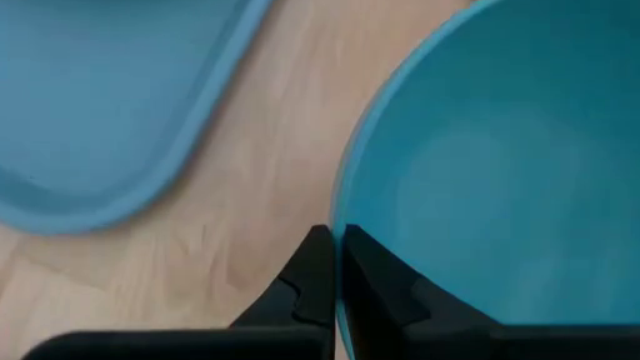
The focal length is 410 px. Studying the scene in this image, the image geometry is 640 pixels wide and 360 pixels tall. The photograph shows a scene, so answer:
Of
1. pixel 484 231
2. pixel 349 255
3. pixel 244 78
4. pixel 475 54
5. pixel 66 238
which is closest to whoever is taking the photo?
pixel 349 255

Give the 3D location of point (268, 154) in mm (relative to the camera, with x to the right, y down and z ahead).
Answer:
(-32, -16, 244)

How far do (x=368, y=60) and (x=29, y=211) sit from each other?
0.705 feet

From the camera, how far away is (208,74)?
0.226 meters

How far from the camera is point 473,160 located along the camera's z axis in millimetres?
144

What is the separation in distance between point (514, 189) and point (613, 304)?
0.055 m

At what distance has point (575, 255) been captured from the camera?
155 millimetres

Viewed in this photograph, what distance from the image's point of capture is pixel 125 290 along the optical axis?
216mm

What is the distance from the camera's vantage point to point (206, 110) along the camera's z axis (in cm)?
22.0

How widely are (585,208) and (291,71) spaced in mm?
173

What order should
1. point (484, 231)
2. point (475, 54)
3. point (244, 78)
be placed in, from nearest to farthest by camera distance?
point (475, 54)
point (484, 231)
point (244, 78)

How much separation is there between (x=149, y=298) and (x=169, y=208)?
0.165 ft

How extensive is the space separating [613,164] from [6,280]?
284 mm

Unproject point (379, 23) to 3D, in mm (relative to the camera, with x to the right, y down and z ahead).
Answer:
(40, -107, 275)

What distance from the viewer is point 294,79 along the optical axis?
25.6 cm

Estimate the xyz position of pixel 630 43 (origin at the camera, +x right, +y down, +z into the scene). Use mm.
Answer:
(96, -43, 130)

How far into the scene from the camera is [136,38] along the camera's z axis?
23.8 centimetres

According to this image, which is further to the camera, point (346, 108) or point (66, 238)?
point (346, 108)

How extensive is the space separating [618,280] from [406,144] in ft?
0.313

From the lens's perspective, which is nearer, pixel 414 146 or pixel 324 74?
pixel 414 146

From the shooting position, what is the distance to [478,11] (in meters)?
0.111

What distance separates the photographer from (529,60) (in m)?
0.131

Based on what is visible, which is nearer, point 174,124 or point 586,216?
point 586,216
